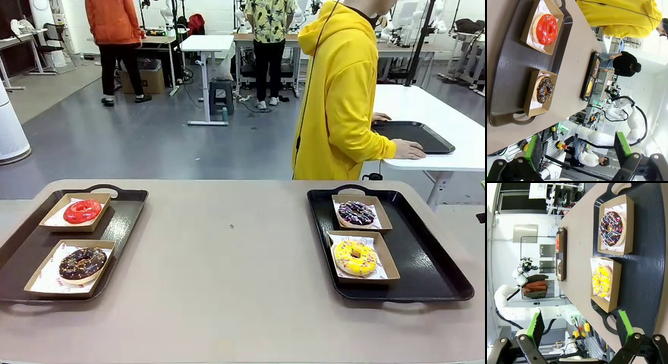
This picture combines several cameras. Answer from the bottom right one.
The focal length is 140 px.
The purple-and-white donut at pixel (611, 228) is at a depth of 0.32 m.
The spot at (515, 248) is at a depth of 3.88 m.
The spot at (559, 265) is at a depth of 0.99 m.
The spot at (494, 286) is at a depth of 3.74 m.
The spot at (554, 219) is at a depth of 4.21 m.
